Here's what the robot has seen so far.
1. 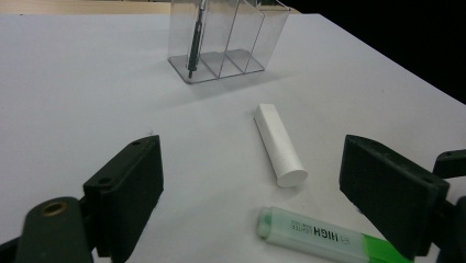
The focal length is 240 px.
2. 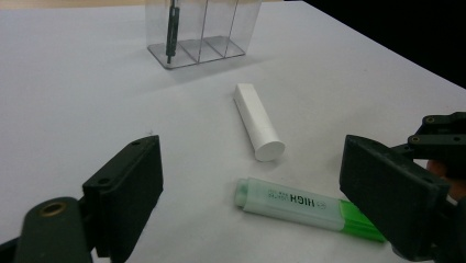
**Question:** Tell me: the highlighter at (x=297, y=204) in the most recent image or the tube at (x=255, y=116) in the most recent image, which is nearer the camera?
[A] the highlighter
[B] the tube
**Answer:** [A]

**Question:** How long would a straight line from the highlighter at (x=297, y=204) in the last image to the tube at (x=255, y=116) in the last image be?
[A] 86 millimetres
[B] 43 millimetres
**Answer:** [A]

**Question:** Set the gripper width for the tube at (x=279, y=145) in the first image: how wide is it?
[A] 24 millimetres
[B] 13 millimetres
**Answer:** [A]

